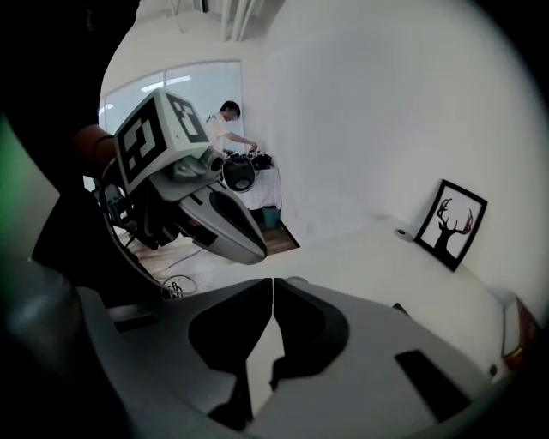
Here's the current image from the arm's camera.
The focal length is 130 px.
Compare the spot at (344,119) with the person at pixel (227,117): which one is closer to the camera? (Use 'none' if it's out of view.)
the spot at (344,119)

